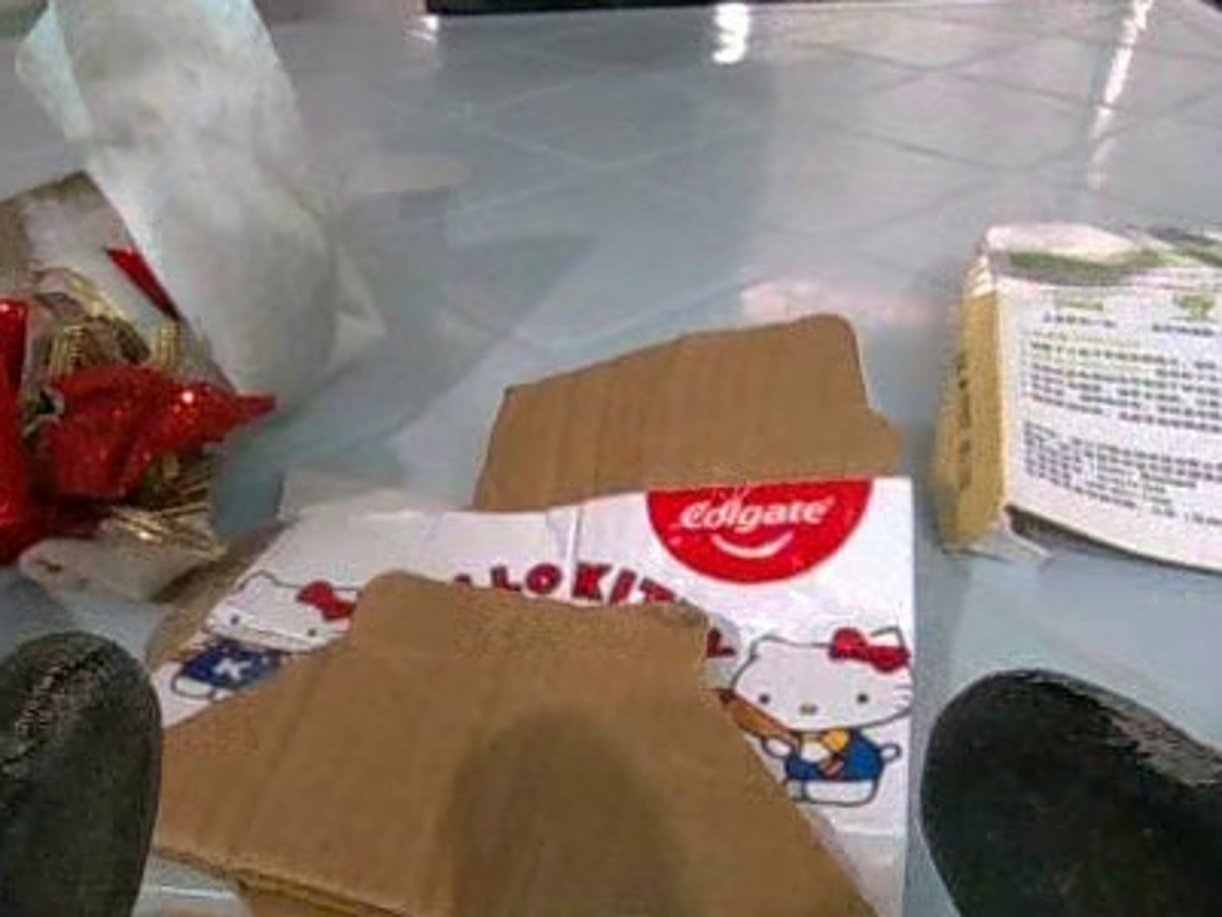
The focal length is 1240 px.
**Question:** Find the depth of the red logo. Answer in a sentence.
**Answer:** Seen from the camera, the red logo lies at a depth of 0.190 meters.

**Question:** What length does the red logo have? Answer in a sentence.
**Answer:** Along its longest axis, the red logo measures 0.030 meters.

